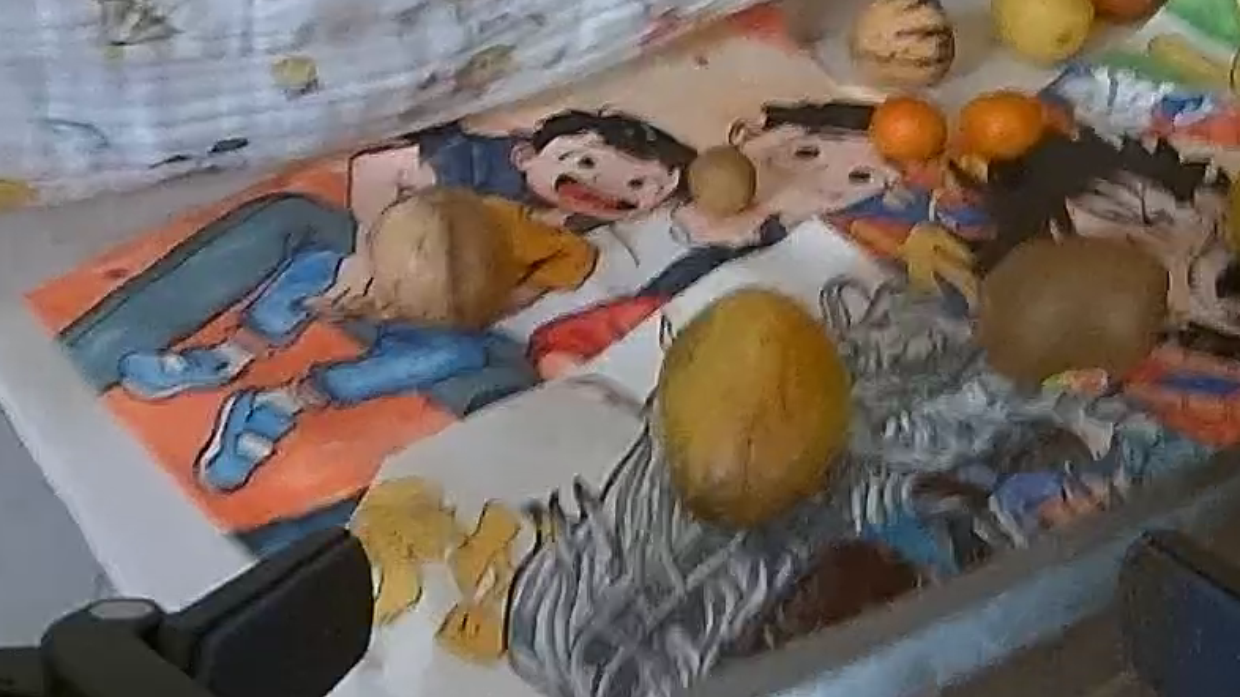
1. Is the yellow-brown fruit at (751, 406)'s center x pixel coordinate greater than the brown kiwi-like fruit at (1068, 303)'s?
No.
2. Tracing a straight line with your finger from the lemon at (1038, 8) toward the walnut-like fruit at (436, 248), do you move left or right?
Left.
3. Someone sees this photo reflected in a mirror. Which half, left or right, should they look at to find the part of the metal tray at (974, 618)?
Left.
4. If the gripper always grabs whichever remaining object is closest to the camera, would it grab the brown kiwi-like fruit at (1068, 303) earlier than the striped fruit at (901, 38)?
Yes.
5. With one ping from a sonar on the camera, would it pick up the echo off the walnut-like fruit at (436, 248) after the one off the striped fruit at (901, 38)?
No.
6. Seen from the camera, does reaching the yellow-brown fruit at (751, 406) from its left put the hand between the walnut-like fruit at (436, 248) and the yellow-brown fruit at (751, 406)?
Yes.
